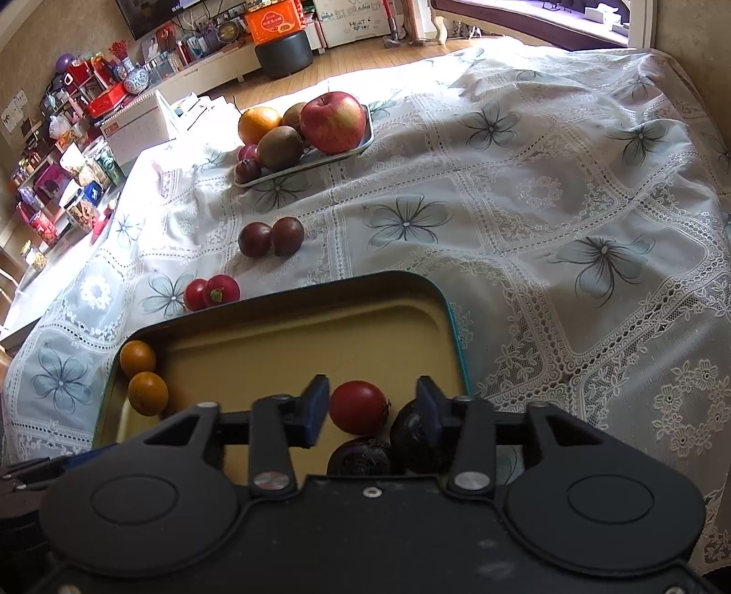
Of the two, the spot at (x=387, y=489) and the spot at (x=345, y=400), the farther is the spot at (x=345, y=400).
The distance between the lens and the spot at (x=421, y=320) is 24.0 cm.
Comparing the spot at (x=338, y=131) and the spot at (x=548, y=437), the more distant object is the spot at (x=338, y=131).
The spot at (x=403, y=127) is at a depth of 37.0 cm.
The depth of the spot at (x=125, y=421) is 24.3 cm.
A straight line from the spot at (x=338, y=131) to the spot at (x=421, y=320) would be 23.5 cm long.
